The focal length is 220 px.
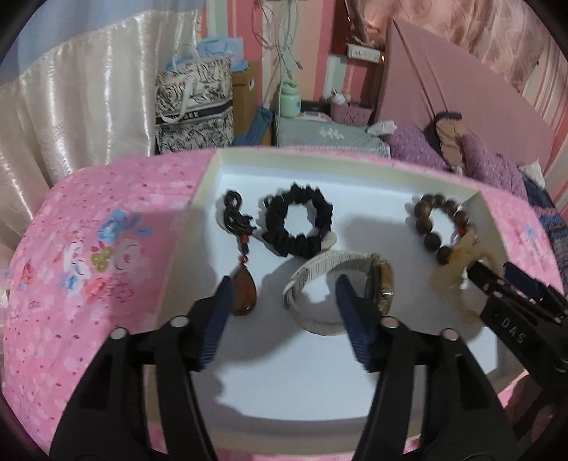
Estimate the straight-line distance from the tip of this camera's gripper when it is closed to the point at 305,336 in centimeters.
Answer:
4.8

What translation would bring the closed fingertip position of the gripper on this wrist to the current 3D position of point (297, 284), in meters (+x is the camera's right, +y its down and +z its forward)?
(0.009, 0.005, 0.016)

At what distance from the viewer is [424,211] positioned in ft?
0.635

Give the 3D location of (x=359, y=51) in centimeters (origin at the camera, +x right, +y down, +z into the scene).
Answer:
(32.1, -74.9, 67.3)

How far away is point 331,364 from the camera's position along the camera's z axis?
0.131 metres

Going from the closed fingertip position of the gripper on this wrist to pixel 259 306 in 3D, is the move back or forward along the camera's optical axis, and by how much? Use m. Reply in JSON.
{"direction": "forward", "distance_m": 0.023}

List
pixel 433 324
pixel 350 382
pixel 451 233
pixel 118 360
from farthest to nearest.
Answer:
pixel 451 233 > pixel 433 324 > pixel 350 382 > pixel 118 360

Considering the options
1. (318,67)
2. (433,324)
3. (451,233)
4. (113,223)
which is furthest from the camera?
(318,67)

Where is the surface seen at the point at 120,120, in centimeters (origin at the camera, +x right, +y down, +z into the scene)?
(-37.9, -24.6, 35.7)

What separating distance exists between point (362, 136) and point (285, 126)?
0.331 m

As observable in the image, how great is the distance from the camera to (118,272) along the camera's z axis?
0.154 meters

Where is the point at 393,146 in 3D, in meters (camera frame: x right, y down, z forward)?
(0.442, -0.327, 0.769)

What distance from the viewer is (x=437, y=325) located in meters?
0.144

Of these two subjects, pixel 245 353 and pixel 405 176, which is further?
pixel 405 176

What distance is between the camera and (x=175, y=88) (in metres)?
0.475

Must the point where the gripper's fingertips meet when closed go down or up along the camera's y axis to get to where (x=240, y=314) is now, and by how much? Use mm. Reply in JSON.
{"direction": "down", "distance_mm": 28}

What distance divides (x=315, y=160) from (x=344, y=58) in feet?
2.972

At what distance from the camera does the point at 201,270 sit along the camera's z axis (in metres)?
0.167

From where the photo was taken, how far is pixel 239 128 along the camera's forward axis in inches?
30.04

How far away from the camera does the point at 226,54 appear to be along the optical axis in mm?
660

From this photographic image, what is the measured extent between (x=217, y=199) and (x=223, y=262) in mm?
69

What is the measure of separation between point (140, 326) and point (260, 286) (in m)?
0.106

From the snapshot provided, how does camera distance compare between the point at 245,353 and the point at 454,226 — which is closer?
the point at 245,353

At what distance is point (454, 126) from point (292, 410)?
1205 millimetres

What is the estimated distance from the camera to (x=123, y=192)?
20.3cm

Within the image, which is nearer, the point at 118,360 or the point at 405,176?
the point at 118,360

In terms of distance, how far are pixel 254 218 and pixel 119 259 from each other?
5.38 inches
